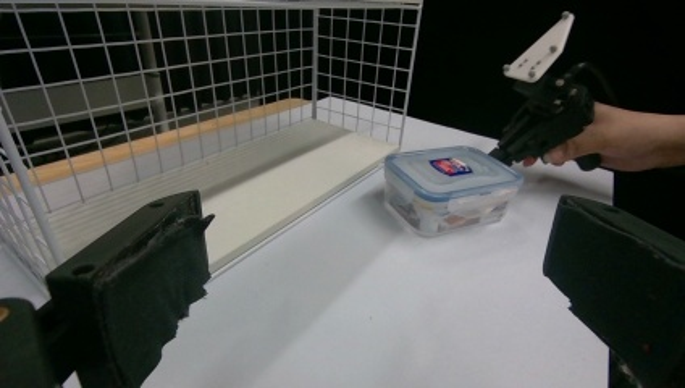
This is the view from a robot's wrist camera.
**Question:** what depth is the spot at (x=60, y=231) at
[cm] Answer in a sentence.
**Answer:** From the viewpoint of this photo, the spot at (x=60, y=231) is 28.2 cm away.

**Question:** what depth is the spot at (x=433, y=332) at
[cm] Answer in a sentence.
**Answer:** From the viewpoint of this photo, the spot at (x=433, y=332) is 24.1 cm away.

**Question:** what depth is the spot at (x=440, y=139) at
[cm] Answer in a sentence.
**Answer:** From the viewpoint of this photo, the spot at (x=440, y=139) is 55.3 cm away.

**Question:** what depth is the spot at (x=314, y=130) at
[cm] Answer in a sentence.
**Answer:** From the viewpoint of this photo, the spot at (x=314, y=130) is 51.6 cm away.

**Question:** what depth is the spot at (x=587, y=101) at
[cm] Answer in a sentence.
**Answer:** From the viewpoint of this photo, the spot at (x=587, y=101) is 35.9 cm away.

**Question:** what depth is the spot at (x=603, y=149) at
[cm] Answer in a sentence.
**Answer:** From the viewpoint of this photo, the spot at (x=603, y=149) is 38.9 cm away.

